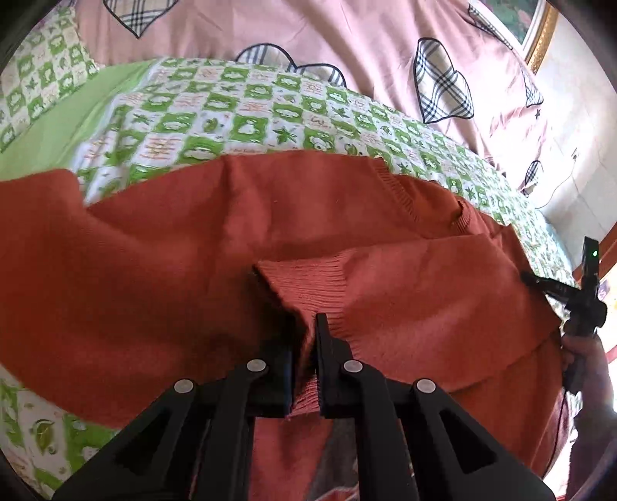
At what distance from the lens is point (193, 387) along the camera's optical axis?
62mm

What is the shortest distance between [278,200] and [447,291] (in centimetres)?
15.5

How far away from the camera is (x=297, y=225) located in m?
0.18

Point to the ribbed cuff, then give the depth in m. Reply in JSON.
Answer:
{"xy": [309, 281], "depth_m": 0.143}

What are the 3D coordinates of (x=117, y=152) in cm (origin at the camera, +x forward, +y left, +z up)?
(16.5, 18.7, 10.5)

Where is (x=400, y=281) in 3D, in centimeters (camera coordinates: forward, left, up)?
(16.4, -7.0, -1.7)

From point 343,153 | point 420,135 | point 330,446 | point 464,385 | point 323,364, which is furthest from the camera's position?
point 420,135

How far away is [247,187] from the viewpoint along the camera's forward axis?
17.3 centimetres

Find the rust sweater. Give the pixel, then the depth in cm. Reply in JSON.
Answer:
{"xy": [162, 247], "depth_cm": 13.0}

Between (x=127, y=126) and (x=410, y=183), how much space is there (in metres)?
0.34

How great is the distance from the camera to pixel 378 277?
0.530 feet

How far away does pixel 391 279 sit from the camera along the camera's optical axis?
16.3 centimetres

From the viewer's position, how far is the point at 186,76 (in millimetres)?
255

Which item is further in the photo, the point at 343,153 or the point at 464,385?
the point at 343,153

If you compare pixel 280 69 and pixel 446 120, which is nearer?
pixel 280 69

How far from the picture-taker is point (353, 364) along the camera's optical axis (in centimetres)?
7.6

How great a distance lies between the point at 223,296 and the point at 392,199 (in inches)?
7.57

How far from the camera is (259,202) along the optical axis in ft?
0.57

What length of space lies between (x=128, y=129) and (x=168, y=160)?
3.40 inches
